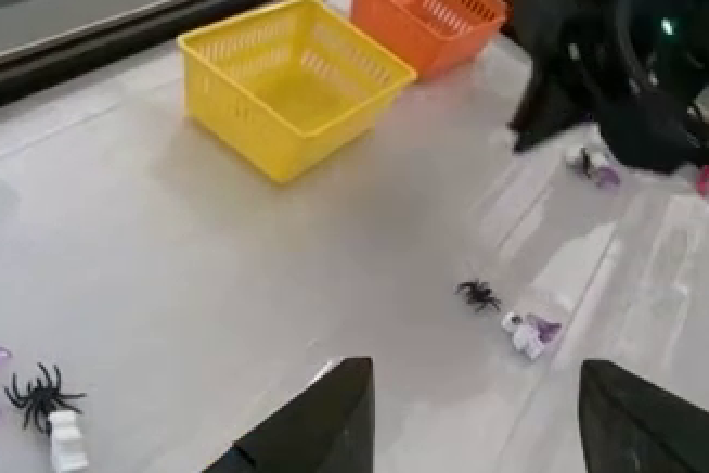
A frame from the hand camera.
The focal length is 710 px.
For the arm to point straight at the black plastic spider @ column 42, row 400, its up/down shift in the gripper's own frame is 11.2 cm down.
Centering the tool tip on the black plastic spider @ column 42, row 400 calls for a sideways translation of 18.3 cm to the left.
Moving straight along its axis, the tool tip reaches the level of the black plastic spider @ column 42, row 400 after 18.4 cm.
